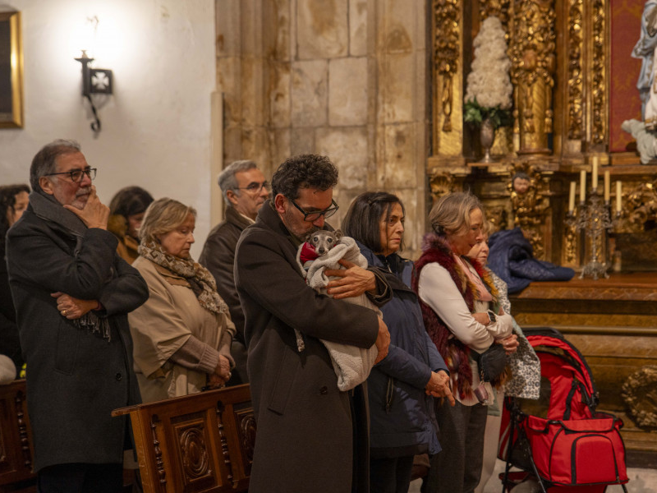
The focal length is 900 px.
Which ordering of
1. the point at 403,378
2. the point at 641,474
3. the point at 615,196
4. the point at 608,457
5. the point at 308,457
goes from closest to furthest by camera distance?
1. the point at 308,457
2. the point at 403,378
3. the point at 608,457
4. the point at 641,474
5. the point at 615,196

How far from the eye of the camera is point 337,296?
9.42ft

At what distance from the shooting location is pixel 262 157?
6.94 meters

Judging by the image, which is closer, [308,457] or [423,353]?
[308,457]

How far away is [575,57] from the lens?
6612 mm

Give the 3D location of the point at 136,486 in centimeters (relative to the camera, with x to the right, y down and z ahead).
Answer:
(-83, 103, 388)

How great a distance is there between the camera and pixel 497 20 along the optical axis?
6667 millimetres

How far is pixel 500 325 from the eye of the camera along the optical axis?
12.9ft

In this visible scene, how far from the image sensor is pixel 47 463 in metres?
3.22

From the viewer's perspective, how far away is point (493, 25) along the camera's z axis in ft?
21.8

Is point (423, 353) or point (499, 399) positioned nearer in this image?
point (423, 353)

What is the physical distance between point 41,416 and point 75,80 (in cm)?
489

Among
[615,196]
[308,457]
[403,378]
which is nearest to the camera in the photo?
[308,457]

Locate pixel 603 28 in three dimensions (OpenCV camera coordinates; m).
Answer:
(2.03, -1.61, 6.61)

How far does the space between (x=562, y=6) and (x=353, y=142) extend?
1.84m

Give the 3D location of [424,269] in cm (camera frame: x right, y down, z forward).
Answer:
(42, 10, 392)

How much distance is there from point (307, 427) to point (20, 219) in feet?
4.55

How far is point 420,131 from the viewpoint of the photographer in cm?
661

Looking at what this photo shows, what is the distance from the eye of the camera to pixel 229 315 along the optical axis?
13.7 ft

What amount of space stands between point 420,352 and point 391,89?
11.4 ft

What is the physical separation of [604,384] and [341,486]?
2.96 m

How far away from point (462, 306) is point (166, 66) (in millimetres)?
4239
